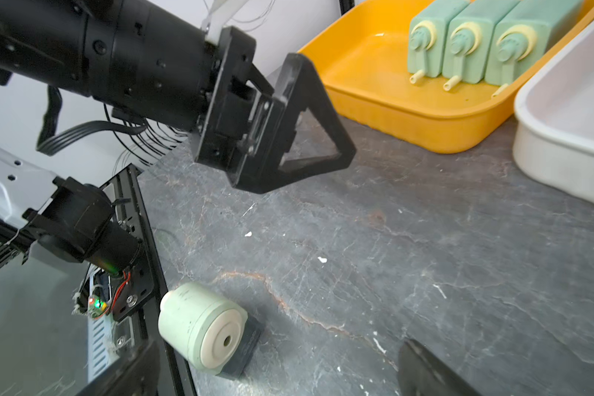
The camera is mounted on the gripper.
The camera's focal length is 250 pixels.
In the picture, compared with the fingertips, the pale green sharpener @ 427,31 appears higher.
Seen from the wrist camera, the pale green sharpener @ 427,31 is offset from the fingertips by 20cm right.
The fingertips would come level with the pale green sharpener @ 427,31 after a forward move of 35cm.
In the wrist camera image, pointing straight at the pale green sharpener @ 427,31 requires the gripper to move up.
